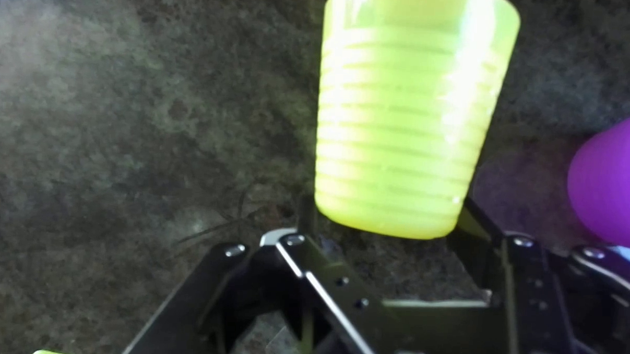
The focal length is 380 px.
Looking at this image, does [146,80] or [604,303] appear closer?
[604,303]

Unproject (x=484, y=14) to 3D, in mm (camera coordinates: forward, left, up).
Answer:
(114, -50, 48)

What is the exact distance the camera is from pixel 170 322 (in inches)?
3.41

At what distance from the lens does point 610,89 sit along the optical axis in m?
0.194

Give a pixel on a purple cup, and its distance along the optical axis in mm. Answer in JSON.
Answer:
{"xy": [615, 183], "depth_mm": 149}

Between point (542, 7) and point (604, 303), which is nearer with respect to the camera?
point (604, 303)

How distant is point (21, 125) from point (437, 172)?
0.202 m

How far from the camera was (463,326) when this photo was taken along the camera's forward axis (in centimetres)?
8.9

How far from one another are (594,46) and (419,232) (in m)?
0.147

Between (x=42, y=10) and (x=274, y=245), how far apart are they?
7.36 inches

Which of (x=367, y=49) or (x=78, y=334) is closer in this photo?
(x=367, y=49)

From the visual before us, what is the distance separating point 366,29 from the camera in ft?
0.398

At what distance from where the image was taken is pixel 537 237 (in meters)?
0.185

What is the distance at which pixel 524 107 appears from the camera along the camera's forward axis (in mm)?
193

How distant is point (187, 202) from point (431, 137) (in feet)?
0.399

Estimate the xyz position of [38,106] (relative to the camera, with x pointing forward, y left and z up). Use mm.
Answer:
(195, 141, 36)

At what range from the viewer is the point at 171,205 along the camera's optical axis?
0.188 metres

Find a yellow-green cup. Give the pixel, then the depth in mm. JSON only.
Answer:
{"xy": [408, 110], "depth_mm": 123}

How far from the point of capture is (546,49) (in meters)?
0.196
